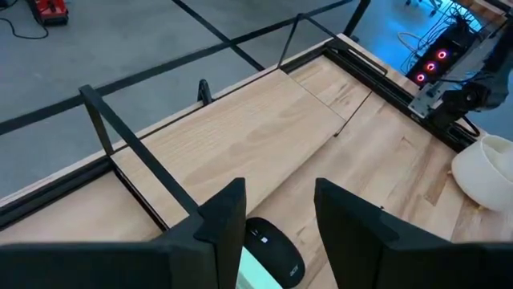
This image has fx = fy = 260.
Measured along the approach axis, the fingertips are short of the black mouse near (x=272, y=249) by 8.4 inches.
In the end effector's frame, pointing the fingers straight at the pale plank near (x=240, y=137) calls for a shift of 1.8 inches left and 3.6 inches down.
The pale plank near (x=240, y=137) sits 14.8 inches from the gripper's fingertips.
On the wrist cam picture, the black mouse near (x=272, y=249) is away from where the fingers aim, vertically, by 8.6 inches down.
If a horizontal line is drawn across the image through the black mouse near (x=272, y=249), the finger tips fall above it.
